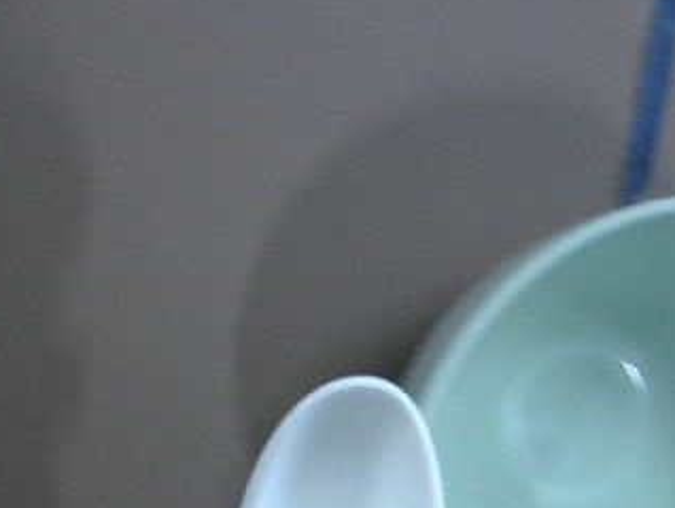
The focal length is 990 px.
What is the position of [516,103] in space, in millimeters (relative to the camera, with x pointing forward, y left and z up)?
(264, -47, 39)

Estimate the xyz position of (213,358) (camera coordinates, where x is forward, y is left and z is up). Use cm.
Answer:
(24.5, 3.1, -2.6)

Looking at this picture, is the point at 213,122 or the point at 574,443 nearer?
the point at 213,122

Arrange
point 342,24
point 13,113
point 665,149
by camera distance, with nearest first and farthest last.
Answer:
1. point 13,113
2. point 342,24
3. point 665,149

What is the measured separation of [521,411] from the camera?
0.844 ft

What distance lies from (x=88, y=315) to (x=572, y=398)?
126mm

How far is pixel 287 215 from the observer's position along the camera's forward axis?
24.8cm

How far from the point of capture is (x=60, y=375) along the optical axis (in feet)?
0.771

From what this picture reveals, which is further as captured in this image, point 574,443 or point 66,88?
point 574,443

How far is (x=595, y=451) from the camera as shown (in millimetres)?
265

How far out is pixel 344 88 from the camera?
0.251 m

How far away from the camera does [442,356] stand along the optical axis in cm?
20.5

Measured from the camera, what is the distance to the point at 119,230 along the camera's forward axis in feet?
0.777

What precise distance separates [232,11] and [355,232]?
0.205ft

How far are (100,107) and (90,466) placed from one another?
0.087 meters

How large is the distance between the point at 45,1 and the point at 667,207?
147mm

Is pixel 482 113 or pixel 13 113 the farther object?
pixel 482 113

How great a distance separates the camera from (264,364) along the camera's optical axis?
0.818 ft

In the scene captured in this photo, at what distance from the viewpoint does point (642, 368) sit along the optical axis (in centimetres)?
26.5

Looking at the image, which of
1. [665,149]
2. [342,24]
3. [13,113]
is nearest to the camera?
[13,113]

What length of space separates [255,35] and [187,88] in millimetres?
21

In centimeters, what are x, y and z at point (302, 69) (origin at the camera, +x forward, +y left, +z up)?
(24.7, 0.9, 4.6)

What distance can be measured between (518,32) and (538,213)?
0.047 meters
